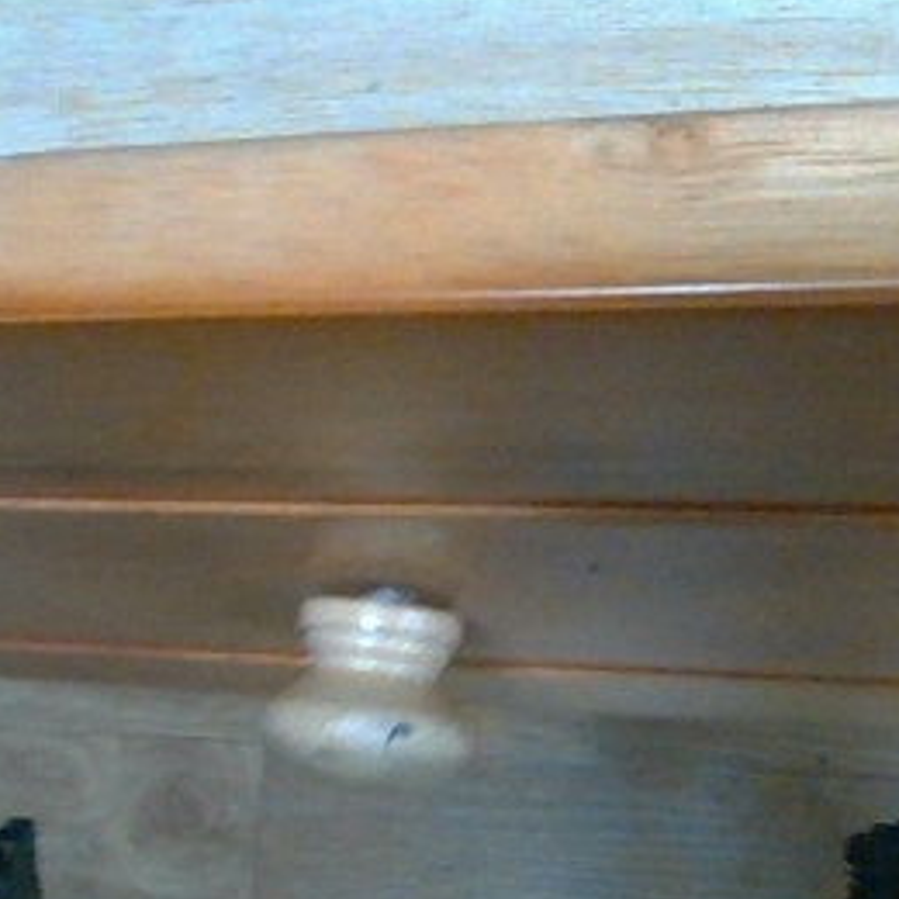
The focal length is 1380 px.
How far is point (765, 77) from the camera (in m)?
0.20
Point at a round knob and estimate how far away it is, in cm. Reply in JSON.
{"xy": [364, 717], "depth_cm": 14.8}
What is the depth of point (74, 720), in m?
0.53
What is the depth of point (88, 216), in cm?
9.6
